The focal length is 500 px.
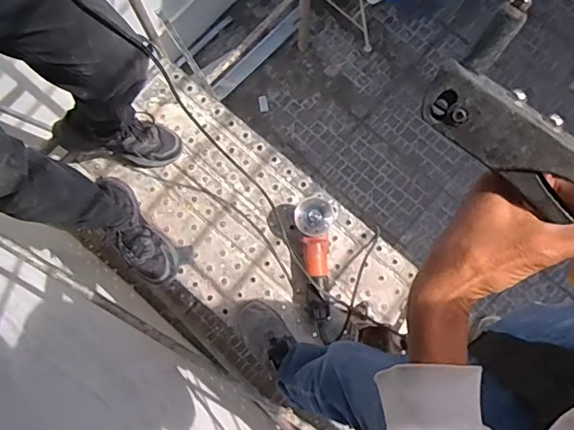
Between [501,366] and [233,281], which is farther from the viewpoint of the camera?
[233,281]

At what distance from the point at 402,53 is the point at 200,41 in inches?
34.44

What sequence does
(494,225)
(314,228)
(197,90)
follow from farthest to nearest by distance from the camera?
1. (197,90)
2. (314,228)
3. (494,225)

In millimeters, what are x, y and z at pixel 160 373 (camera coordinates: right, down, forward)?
(-358, 447, 1412)

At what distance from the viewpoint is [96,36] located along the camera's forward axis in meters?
0.688

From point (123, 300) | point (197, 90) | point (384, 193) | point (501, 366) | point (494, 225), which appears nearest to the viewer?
point (494, 225)

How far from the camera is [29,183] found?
866 millimetres

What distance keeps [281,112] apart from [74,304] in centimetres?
125.5

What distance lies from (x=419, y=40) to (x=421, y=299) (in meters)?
2.077

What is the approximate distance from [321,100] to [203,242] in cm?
111.9

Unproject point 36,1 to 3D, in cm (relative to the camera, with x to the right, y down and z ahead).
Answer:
(-31.2, -26.6, 62.1)

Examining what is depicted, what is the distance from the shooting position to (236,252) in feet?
4.044

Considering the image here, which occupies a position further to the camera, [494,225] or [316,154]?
[316,154]

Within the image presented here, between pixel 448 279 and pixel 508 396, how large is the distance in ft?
0.773

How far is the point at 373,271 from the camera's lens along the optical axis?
1213 mm

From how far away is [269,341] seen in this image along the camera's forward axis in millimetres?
1143

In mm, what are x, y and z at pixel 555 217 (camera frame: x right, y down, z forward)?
(167, 2, 310)

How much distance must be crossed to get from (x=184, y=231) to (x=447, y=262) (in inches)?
38.36

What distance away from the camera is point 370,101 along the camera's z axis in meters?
2.148

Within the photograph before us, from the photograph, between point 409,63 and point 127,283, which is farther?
point 409,63

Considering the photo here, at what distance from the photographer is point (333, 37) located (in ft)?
7.128

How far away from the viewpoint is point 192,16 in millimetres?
2075

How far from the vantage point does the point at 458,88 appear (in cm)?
30.5
